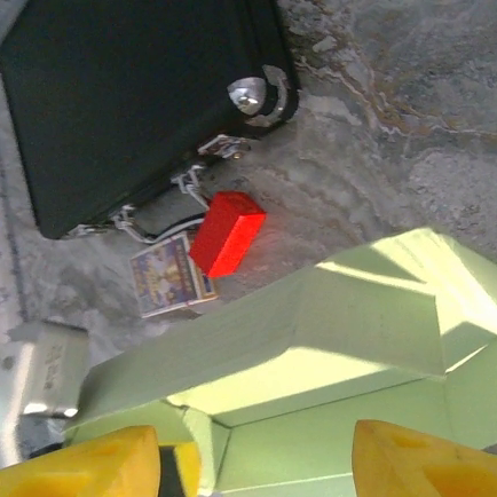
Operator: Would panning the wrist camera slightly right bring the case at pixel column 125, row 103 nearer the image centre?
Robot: No.
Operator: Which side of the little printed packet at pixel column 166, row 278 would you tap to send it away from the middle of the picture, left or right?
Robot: Right.
